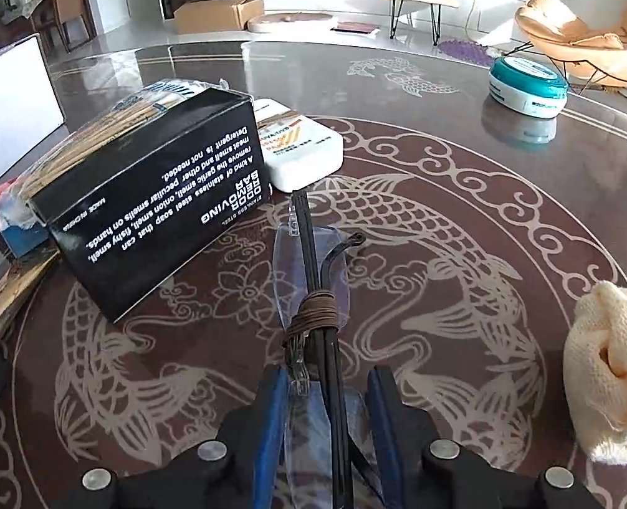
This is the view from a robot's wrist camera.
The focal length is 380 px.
Query: What distance separates the spot at (162, 295) from the camera?
Result: The depth is 16 centimetres.
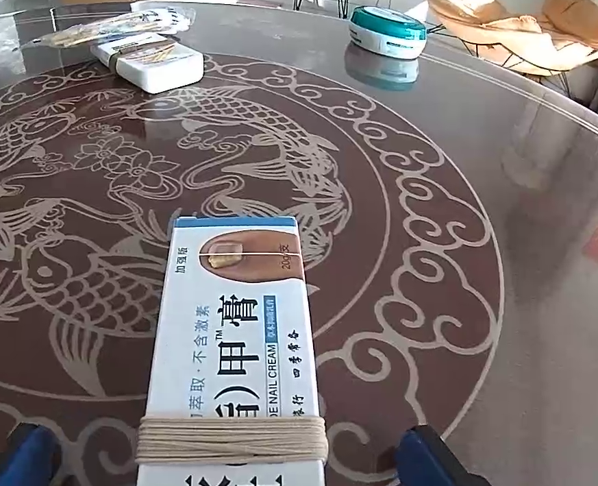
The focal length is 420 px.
Query: What distance separates the spot at (472, 253) from the camera?
Result: The depth is 18 centimetres.
